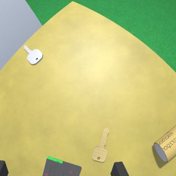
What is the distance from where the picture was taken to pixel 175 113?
0.593ft

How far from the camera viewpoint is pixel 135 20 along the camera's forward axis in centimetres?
110.0

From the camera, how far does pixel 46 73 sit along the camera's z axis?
0.211 m

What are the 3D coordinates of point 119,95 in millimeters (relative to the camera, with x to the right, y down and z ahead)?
(44, 10, 194)

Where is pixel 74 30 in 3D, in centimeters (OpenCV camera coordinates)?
(-2.0, -10.0, 22.9)

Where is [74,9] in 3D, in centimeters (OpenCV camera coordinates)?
(-1.9, -15.5, 24.3)

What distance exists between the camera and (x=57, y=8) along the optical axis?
3.960 feet

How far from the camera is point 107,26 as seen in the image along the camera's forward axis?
0.742 ft

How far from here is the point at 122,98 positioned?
0.193m

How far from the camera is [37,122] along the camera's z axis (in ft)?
0.630

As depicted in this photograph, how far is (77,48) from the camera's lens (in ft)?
0.717

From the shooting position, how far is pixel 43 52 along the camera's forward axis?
0.223 m
